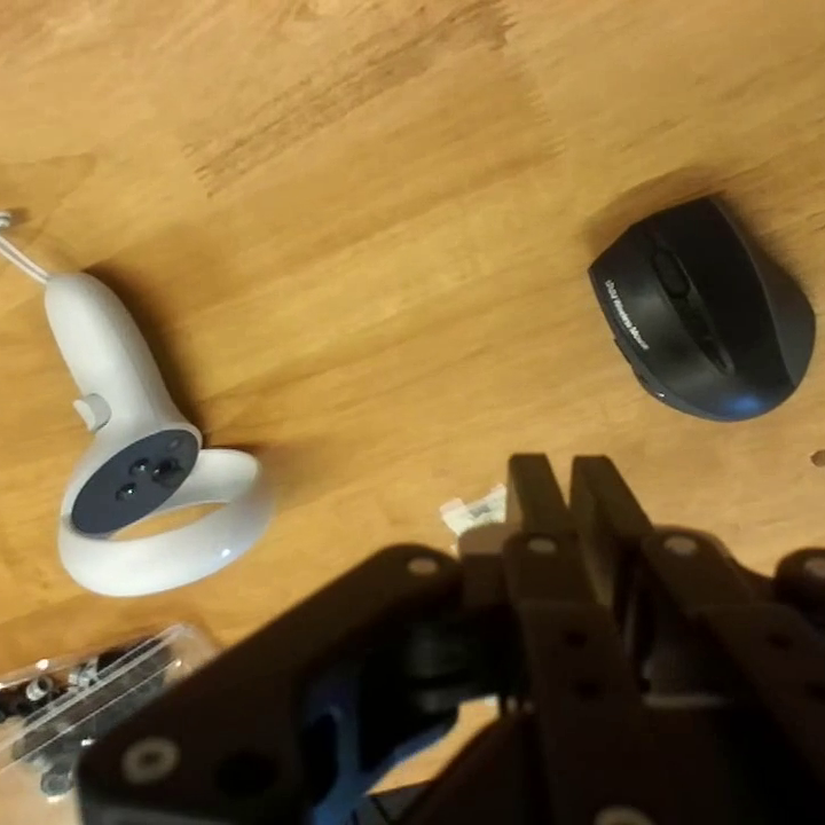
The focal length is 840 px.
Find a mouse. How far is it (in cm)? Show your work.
Location: (701, 309)
Edges: (627, 229), (782, 403)
Size in pixels = √((782 − 627)² + (403 − 229)²) = 233 px
Actual size ≈ 9.4 cm
Depth = focal length × actual size / size in pixels = 840 × 9.4 / 233 = 33.9 cm
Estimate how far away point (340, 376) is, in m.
0.382
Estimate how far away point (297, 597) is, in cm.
46.3
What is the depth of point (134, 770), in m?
0.083
